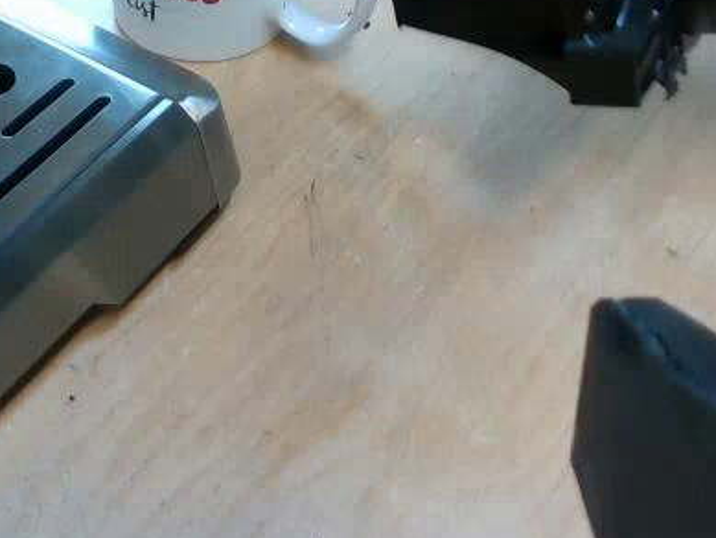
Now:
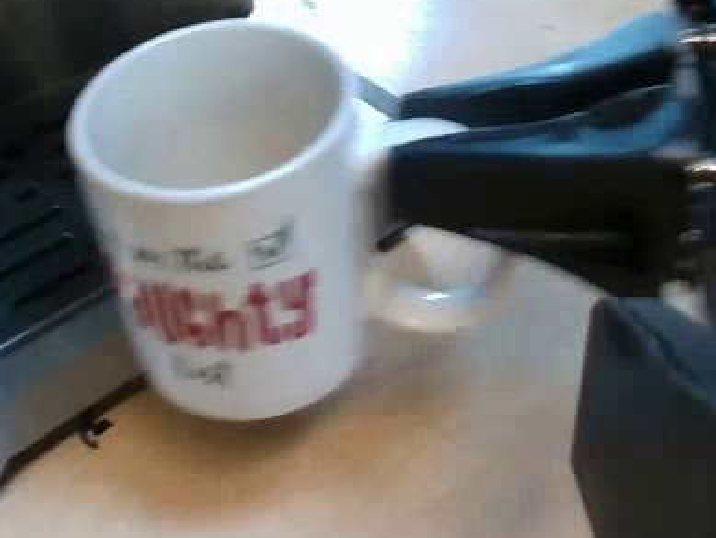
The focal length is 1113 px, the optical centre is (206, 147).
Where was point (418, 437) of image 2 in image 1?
[255, 505]
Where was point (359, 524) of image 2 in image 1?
out of view
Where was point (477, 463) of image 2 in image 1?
[332, 524]
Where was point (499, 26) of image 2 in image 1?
out of view
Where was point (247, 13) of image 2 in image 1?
out of view
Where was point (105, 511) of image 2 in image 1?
out of view
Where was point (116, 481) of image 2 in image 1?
out of view
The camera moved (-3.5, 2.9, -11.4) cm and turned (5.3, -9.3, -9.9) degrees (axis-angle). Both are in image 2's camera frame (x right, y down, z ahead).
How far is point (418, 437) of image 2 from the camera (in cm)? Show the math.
Same point in image 1: (255, 505)
Lens distortion: small
Without the rotation = (255, 505) rotated by (-5.3, 9.3, 9.9) degrees = (368, 648)
Disparity in y = 648 - 437 = 211 px
Pixels from centre = 648 - 147 = 501 px
Depth = (focal length × move down - pixels from centre × move ahead) / disparity = (1113 × 2.9 - 501 × (-11.4)) / 211 = (3227.7 - (-5711.4)) / 211 = 8939.1 / 211 = 42.4 cm
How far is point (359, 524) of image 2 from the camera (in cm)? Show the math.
Same point in image 1: out of view, so can't triangulate
Depth ≈ 39.6 cm
